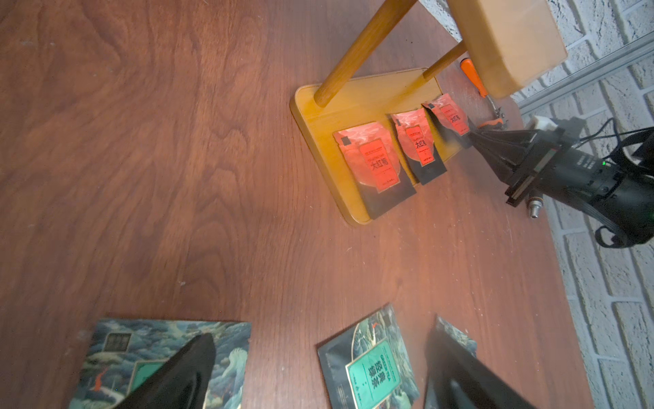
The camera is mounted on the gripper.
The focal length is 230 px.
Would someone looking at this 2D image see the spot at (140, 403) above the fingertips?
No.
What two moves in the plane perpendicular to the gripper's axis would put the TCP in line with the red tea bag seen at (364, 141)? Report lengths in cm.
Right: 4 centimeters; up: 4 centimeters.
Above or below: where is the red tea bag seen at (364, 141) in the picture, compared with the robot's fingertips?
Above.
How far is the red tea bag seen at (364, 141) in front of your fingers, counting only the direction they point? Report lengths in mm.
184 millimeters.
